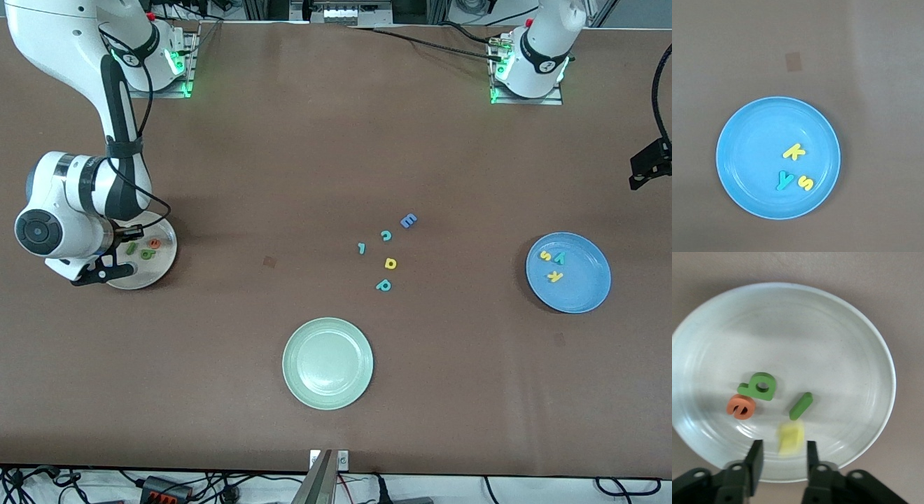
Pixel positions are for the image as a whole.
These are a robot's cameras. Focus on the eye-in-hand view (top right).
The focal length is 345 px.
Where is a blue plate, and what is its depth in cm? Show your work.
Position in the image: (749, 161)
Edges: (715, 158), (840, 158)
Apparent size = 840 − 715 = 125 px
Real size ≈ 20.0 cm
Distance from the camera = focal length × real size / apparent size = 345 × 20.0 / 125 = 55.2 cm
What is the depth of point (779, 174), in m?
0.566
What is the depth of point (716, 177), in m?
0.575
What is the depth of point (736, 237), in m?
0.586
